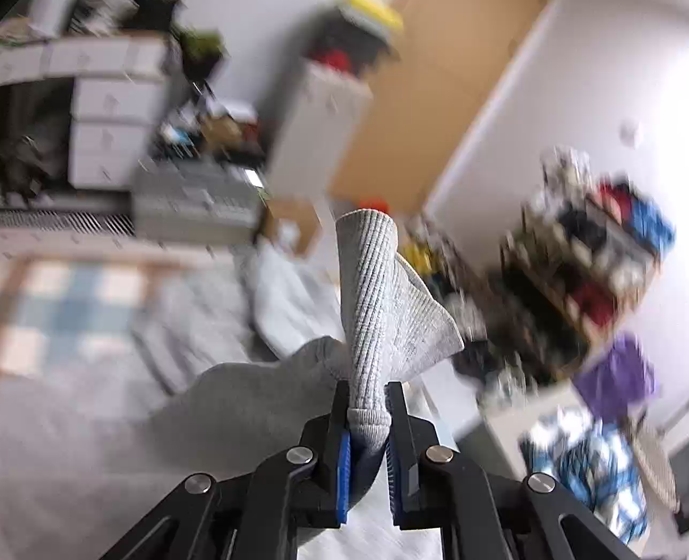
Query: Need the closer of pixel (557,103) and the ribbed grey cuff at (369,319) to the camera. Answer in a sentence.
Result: It's the ribbed grey cuff at (369,319).
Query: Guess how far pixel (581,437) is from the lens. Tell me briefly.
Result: Around 13.1 in.
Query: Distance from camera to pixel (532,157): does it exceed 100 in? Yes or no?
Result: No.
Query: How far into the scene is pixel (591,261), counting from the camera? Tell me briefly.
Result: Depth: 39.1 in.
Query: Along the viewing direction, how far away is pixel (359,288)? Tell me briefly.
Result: Roughly 4.4 in from the viewpoint.
